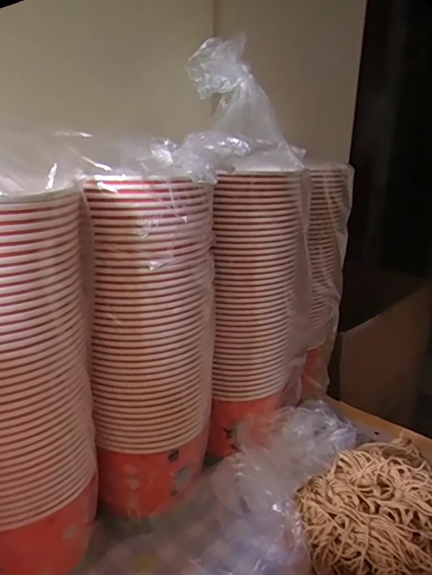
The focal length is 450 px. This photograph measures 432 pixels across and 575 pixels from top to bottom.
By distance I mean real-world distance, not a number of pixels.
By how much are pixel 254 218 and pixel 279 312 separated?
0.458 feet

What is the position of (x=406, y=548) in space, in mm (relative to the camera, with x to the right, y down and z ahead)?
(208, 284, 493)

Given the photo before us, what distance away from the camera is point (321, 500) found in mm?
553

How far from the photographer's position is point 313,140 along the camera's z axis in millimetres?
1120

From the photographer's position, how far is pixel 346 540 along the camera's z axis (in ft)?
1.65

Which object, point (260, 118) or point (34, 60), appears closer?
point (260, 118)

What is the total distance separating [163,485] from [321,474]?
20.4 centimetres

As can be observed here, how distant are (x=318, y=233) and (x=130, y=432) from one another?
417 millimetres

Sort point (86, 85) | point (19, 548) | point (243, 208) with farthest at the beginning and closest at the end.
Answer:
point (86, 85), point (243, 208), point (19, 548)

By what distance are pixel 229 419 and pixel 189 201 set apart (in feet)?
1.10

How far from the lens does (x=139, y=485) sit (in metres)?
0.54

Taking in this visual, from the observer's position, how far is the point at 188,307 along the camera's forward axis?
481mm

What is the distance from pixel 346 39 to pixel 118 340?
34.43 inches

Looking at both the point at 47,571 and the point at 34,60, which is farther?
the point at 34,60

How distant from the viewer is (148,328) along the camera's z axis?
466mm

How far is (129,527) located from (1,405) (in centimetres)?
28.8

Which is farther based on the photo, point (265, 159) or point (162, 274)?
point (265, 159)

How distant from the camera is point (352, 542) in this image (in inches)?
19.74

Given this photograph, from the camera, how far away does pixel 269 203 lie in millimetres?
540

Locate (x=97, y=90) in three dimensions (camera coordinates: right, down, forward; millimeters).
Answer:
(-200, -334, 766)

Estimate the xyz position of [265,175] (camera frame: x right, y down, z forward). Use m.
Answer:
(0.058, -0.131, 0.529)

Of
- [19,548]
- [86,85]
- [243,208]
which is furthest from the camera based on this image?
[86,85]

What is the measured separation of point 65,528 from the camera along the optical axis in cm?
45.5
